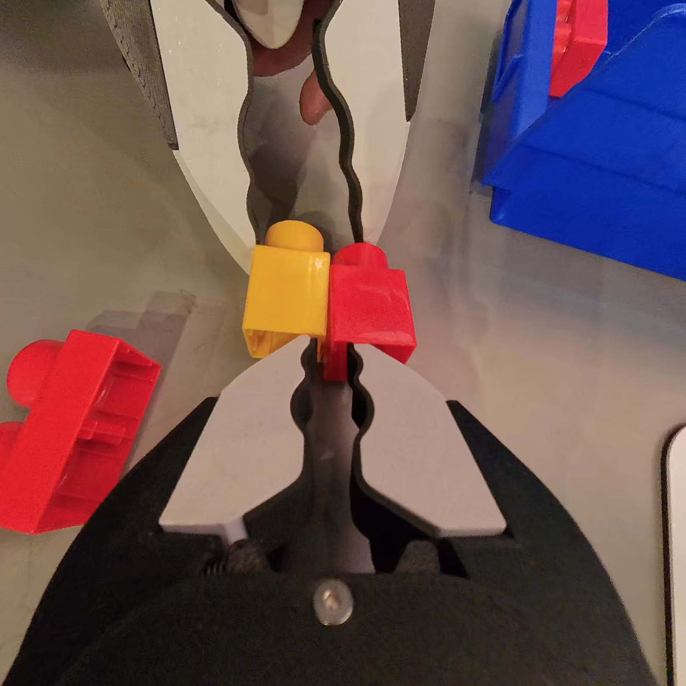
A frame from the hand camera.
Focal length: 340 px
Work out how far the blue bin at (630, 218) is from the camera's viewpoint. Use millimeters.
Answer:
The depth is 175 millimeters.
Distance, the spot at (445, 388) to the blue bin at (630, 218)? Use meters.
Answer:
Roughly 0.122 meters in a straight line.
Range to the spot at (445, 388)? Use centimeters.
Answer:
Estimated at 16.4 centimeters.
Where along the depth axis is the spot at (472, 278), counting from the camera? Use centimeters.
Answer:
18.9 centimeters or so.
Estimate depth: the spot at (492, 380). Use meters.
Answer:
0.169 meters or so.
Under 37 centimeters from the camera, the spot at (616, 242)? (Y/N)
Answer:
Y
